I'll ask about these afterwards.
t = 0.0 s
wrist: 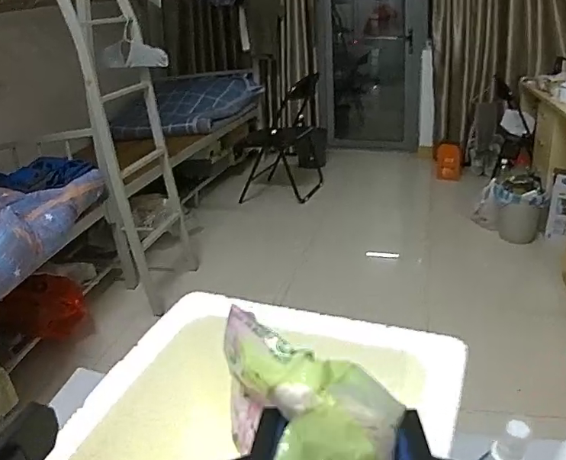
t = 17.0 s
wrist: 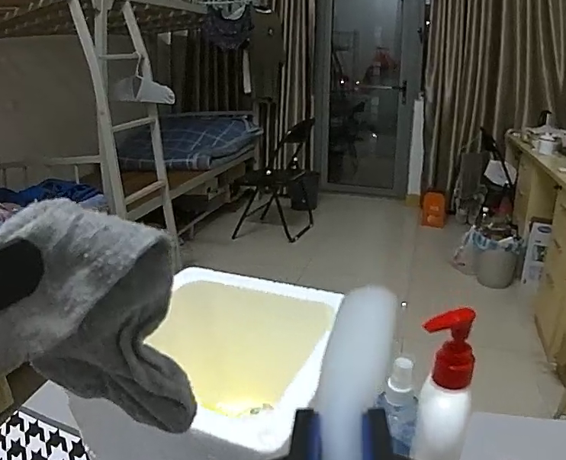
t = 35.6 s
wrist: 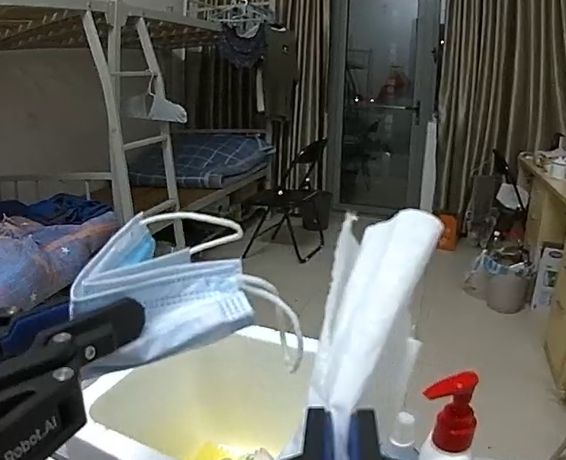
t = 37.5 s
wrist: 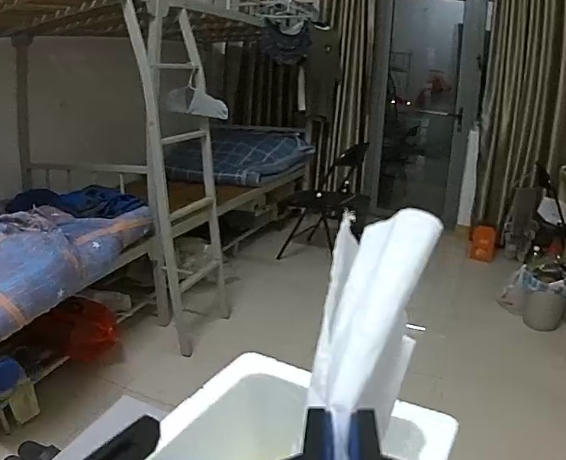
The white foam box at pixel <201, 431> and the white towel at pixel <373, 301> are twenty-one centimetres apart.
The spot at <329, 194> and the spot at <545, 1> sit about two hundred twenty-five centimetres from each other.
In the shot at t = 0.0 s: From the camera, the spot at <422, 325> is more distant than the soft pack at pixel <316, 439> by one hundred sixty-one centimetres.
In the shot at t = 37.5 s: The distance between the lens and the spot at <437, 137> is three hundred sixty-four centimetres.
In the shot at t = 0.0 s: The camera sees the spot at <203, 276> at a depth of two hundred sixteen centimetres.
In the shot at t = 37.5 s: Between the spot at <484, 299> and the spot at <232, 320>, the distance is one hundred forty-five centimetres.
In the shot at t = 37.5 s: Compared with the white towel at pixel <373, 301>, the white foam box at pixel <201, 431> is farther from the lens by fifteen centimetres.
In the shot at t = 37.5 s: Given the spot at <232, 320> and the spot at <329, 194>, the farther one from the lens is the spot at <329, 194>.
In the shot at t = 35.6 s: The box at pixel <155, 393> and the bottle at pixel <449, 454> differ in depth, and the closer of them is the bottle.
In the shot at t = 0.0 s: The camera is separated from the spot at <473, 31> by three hundred three centimetres.
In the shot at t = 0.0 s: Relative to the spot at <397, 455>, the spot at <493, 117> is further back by two hundred seventy-five centimetres.
